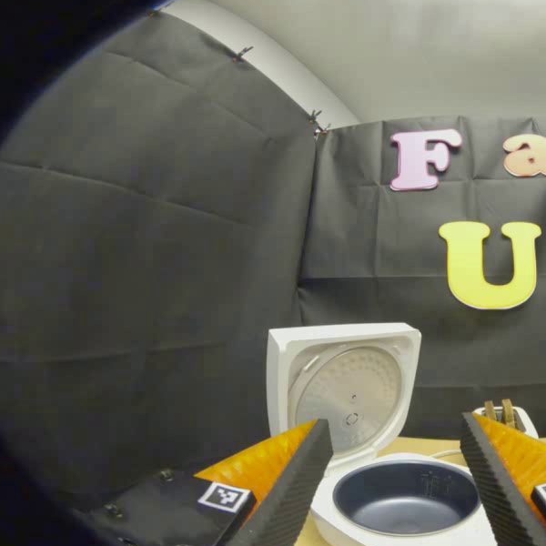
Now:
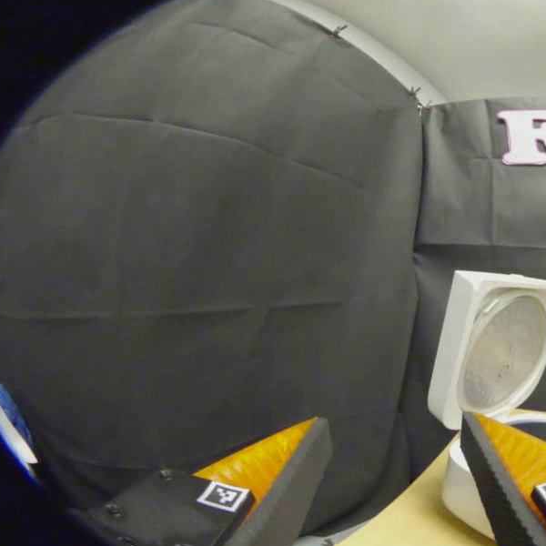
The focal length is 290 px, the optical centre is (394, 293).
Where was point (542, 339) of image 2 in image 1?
[397, 383]
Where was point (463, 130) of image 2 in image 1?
[355, 156]
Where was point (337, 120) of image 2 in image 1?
[219, 153]
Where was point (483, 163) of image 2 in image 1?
[371, 190]
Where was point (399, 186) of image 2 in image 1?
[282, 218]
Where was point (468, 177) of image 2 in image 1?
[354, 206]
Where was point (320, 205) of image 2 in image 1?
[194, 245]
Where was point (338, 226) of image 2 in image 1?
[213, 265]
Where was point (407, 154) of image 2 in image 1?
[293, 183]
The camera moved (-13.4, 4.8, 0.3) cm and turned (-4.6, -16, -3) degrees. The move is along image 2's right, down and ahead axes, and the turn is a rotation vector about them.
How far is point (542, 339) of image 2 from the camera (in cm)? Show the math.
In image 1: (397, 383)
Lens distortion: too large to triangulate
Depth by eye ≈ 46.6 cm
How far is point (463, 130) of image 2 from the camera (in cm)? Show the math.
In image 1: (355, 156)
Lens distortion: too large to triangulate
Depth by eye ≈ 109.9 cm
